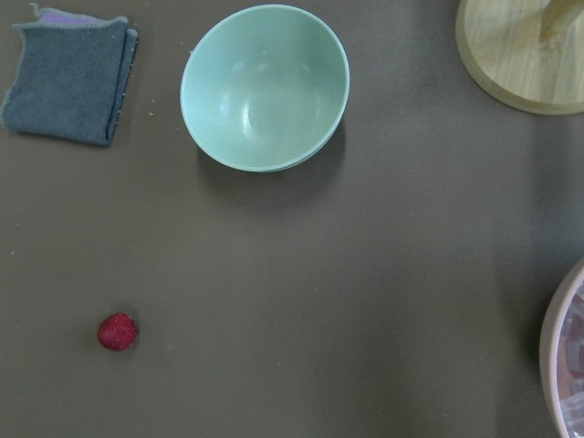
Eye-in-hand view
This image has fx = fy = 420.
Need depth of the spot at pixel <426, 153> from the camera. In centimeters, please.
Approximately 34.9 cm.
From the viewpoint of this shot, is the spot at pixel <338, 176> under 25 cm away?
No.
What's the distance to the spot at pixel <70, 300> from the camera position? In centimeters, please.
Approximately 39.8 cm.
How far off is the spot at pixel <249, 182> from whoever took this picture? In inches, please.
Approximately 14.9 in.
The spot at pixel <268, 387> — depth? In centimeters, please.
Approximately 35.1 cm.
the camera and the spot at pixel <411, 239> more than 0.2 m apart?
Yes.
